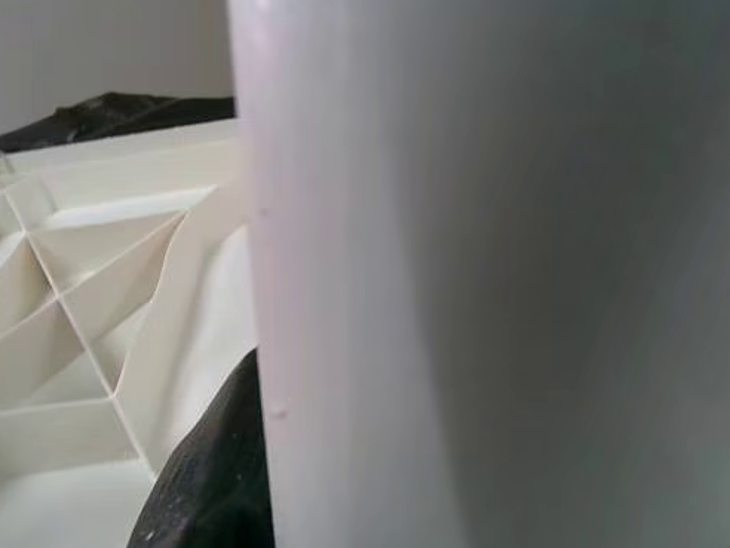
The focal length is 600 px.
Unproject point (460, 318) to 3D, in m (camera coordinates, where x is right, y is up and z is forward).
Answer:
(0.008, -0.004, 0.052)

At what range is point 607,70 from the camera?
0.146 feet

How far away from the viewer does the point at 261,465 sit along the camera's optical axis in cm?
6.4

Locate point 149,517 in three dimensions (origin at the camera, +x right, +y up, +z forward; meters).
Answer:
(-0.022, -0.025, 0.062)

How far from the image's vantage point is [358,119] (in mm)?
49

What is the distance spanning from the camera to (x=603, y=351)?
5.2 centimetres

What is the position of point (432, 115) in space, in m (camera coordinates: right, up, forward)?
(0.005, 0.012, 0.047)

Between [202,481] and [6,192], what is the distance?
0.397 metres

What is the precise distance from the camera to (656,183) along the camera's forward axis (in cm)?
4.7

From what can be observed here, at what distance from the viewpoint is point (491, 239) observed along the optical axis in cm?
4.9

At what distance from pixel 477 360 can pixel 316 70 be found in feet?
0.092

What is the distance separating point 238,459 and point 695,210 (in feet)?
0.164

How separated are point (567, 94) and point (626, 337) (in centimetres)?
2.1

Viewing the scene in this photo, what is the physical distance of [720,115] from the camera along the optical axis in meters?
0.045

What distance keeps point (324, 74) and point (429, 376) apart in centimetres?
2.7

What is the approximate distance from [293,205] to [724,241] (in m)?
0.037

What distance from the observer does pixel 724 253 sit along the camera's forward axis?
4.9 centimetres

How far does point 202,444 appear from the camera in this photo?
0.218 feet
